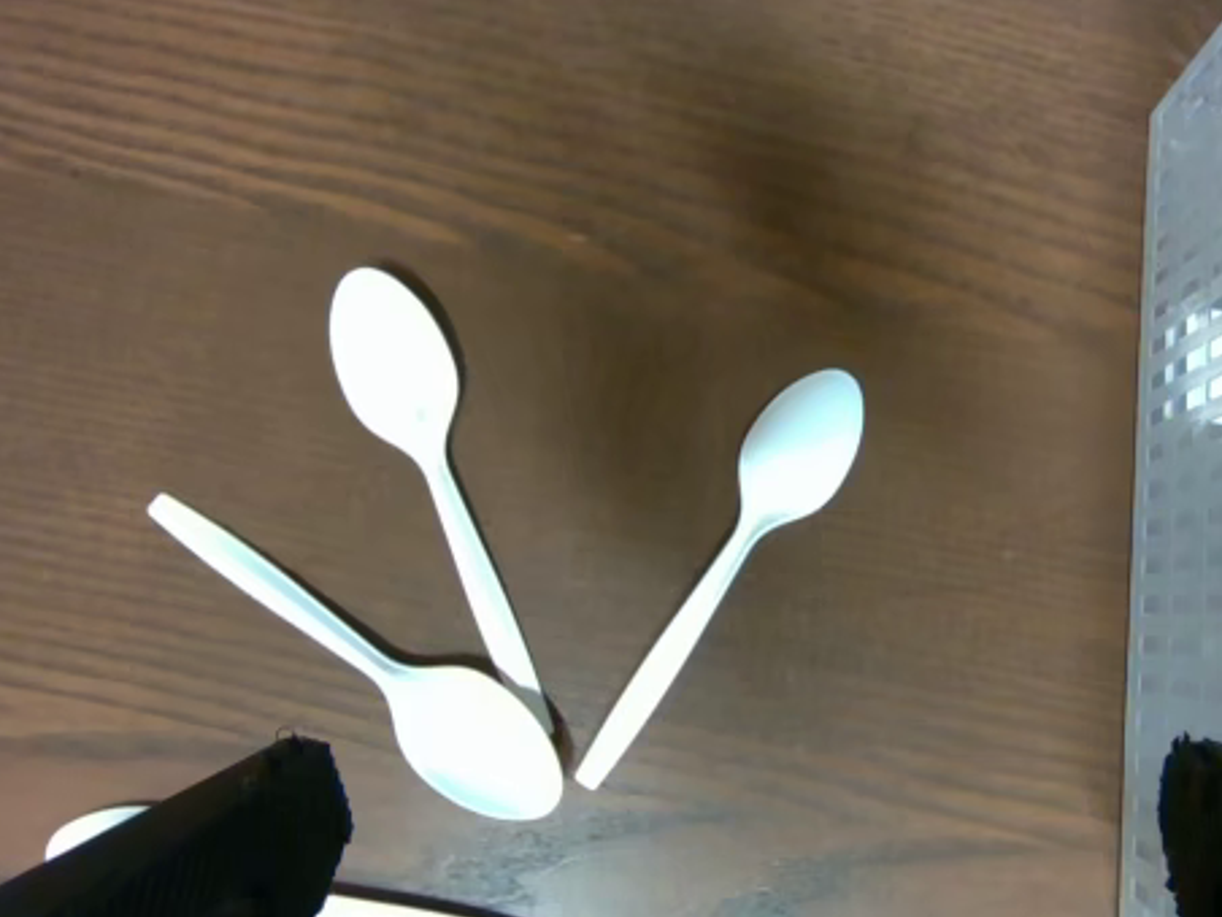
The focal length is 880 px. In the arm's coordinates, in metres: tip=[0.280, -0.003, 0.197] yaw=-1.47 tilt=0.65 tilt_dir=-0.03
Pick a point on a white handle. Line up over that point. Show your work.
White handle: at (666, 655)
Going straight down, the gripper lands at: (672, 688)
Error right in the picture ≈ -0.002 m
Error up in the picture ≈ 0.011 m
Picture right, in the arm's axes = (cos(yaw), sin(yaw)) = (cos(-1.47), sin(-1.47)) = (0.101, -0.995)
Picture up, in the arm's axes = (-sin(yaw), cos(yaw)) = (0.995, 0.101)
Move = error right · picture right + error up · picture up = -0.002 · (0.101, -0.995) + 0.011 · (0.995, 0.101) = (0.011, 0.003) m
Goal = tip + move = (0.280, -0.003) + (0.011, 0.003) = (0.291, 0.000) m
Length of the move = √(0.011² + 0.003²) = 0.011 m
Lined up already (within 0.02 m)? 0.011 < 0.02, so yes
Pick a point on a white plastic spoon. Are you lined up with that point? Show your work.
White plastic spoon: at (804, 436)
Going straight down, the gripper lands at: (672, 688)
Error right in the picture ≈ 0.044 m
Error up in the picture ≈ 0.088 m
Picture right, in the arm's axes = (cos(yaw), sin(yaw)) = (cos(-1.47), sin(-1.47)) = (0.101, -0.995)
Picture up, in the arm's axes = (-sin(yaw), cos(yaw)) = (0.995, 0.101)
Move = error right · picture right + error up · picture up = 0.044 · (0.101, -0.995) + 0.088 · (0.995, 0.101) = (0.092, -0.035) m
Goal = tip + move = (0.280, -0.003) + (0.092, -0.035) = (0.372, -0.038) m
Length of the move = √(0.092² + (-0.035)²) = 0.098 m
Lined up (within 0.02 m)? 0.098 ≥ 0.02, so no
